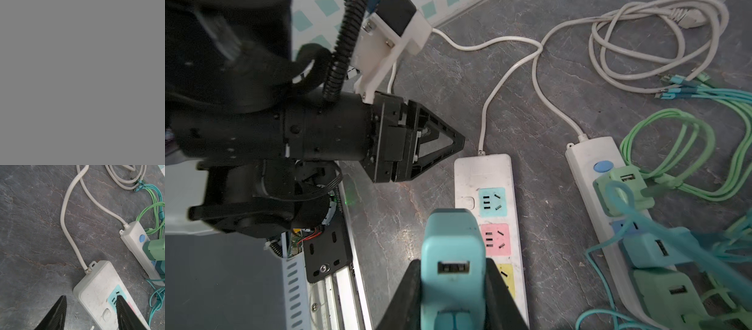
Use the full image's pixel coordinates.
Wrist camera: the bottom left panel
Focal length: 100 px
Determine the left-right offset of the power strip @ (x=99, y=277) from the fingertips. Right by 17 mm.
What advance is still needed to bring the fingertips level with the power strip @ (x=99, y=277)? 57 mm.
